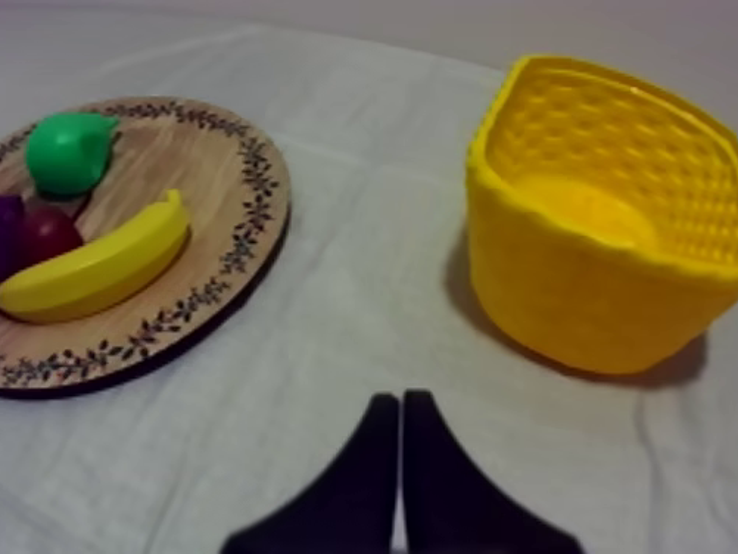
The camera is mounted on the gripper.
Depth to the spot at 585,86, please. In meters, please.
approx. 0.391 m
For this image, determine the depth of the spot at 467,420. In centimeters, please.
approx. 29.6 cm
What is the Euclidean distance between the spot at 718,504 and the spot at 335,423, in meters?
approx. 0.222 m
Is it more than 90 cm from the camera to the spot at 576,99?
nope
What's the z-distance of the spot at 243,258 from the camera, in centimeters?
approx. 34.8 cm
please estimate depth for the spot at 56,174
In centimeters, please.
approx. 37.5 cm
